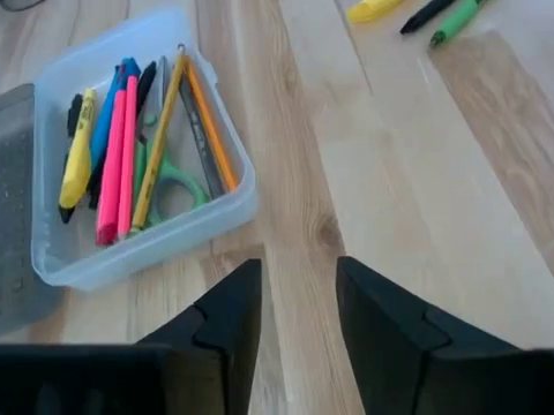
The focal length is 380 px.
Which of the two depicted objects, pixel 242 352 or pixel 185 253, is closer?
pixel 242 352

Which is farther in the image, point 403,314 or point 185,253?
point 185,253

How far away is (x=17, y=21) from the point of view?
1.508 feet

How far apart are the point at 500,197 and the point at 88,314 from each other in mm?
242

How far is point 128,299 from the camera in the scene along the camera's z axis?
220mm

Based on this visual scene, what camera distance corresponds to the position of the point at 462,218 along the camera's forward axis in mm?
195

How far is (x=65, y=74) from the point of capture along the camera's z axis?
31.2 cm

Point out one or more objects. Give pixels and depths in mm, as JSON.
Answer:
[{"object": "green-handled scissors", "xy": [172, 189], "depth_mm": 241}, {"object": "box", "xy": [163, 256], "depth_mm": 213}]

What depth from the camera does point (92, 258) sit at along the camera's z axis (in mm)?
193

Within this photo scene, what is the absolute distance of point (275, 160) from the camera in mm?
245

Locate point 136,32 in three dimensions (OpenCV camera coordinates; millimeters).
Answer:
(-118, -147, 311)

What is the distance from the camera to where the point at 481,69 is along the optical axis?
0.787ft

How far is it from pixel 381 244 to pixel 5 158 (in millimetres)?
317

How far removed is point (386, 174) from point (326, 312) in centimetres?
8.8

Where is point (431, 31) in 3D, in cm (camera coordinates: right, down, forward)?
(10.9, -12.5, 26.8)

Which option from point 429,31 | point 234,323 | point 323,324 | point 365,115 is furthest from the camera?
point 429,31

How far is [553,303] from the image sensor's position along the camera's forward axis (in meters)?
0.166

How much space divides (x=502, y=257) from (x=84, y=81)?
338mm
